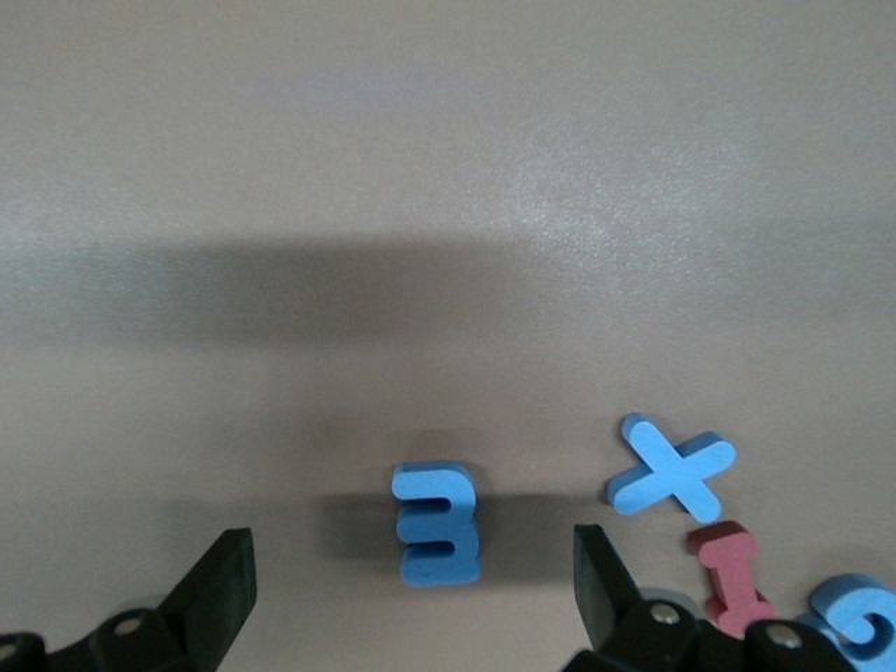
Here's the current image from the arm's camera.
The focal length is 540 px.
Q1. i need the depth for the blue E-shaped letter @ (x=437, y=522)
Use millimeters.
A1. 157 mm.

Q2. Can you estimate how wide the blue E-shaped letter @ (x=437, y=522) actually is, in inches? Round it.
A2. 1 in.

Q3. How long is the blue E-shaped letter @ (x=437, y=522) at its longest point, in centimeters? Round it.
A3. 4 cm.

